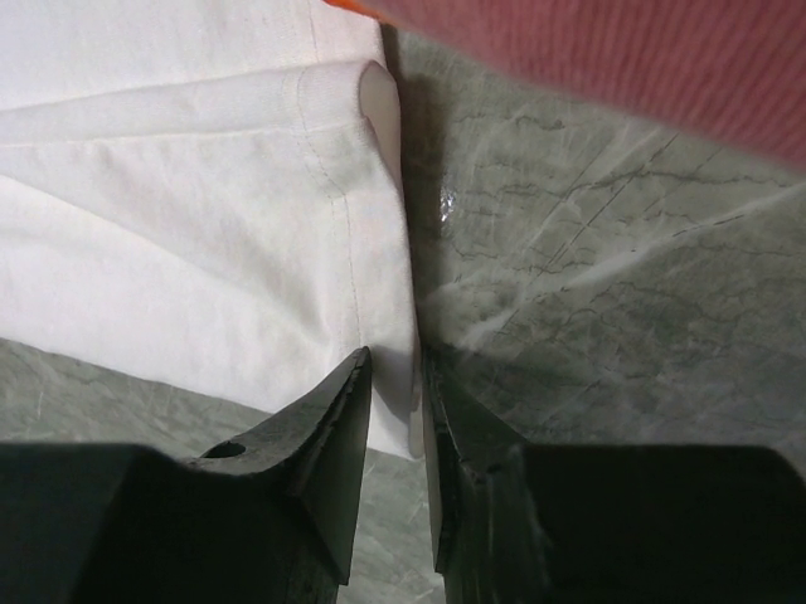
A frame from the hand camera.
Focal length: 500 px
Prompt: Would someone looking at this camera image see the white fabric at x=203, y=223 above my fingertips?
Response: yes

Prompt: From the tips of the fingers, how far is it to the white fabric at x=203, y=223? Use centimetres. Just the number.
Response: 8.0

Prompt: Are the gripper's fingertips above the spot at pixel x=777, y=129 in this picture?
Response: no

